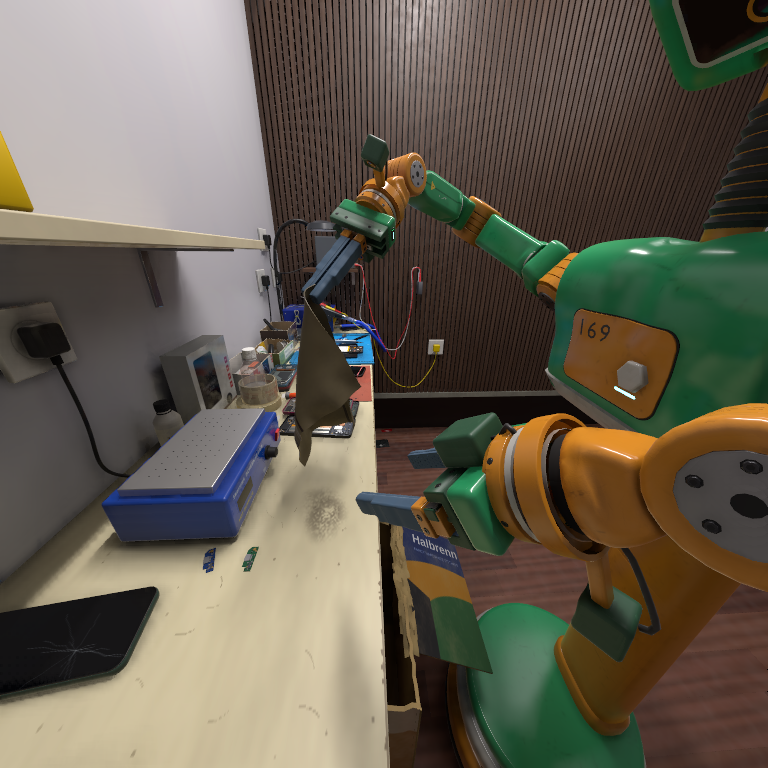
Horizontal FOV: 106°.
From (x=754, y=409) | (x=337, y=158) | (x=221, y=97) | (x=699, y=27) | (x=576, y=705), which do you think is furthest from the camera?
(x=337, y=158)

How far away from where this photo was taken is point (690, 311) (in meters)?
0.231

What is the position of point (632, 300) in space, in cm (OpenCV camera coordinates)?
(25.1, -8.4, 28.9)

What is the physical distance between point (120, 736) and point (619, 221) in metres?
2.082

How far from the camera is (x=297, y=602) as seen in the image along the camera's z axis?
1.044 feet

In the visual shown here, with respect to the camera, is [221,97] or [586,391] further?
[221,97]

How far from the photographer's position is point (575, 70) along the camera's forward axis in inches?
45.31

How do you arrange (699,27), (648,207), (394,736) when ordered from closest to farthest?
(699,27) < (394,736) < (648,207)

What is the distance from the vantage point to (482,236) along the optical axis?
52.9 cm

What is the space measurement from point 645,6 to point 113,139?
6.146ft

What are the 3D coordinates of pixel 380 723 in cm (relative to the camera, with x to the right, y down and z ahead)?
(-0.3, 28.1, 23.7)

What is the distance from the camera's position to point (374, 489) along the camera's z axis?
0.471 m

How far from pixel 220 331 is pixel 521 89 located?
1.513 meters

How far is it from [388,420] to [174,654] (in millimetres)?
1680

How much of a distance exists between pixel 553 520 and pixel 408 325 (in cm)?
147.1

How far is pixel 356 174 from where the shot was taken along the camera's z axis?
4.150 ft

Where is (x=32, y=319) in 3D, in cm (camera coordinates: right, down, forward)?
(-44.4, -8.1, 36.1)

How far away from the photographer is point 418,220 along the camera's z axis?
134.1 cm

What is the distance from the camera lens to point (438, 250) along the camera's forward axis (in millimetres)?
1411

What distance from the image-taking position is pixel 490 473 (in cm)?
15.3

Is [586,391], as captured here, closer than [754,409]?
No

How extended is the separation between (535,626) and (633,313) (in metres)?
0.866
